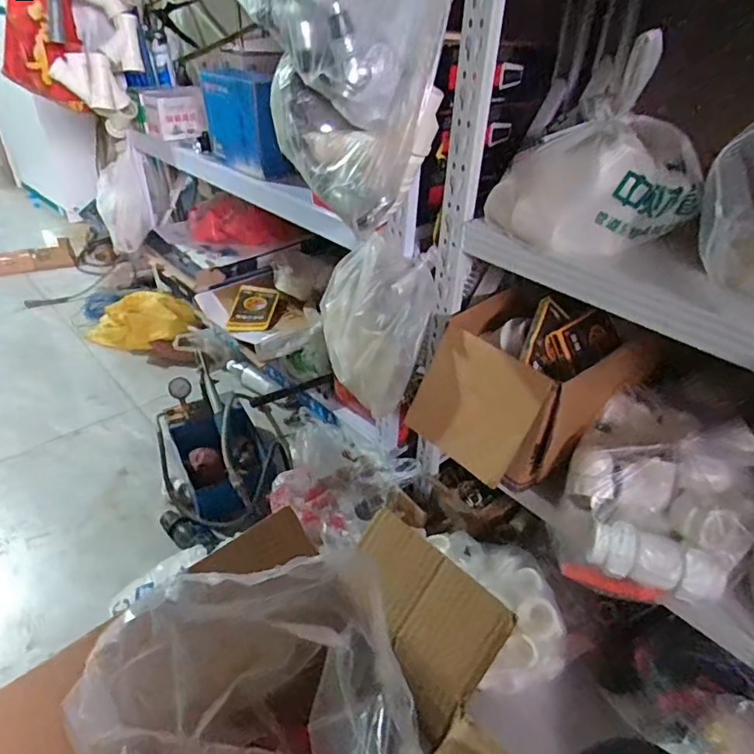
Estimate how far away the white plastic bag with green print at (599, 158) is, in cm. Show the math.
Opposite edges: (661, 30), (486, 220)
True size ≈ 34.3 cm
Apparent size = √((661 - 486)² + (220 - 30)²) = 258 px
Focal length ≈ 530 px
Distance = focal length × true size / apparent size = 530 × 34.3 / 258 = 70.5 cm
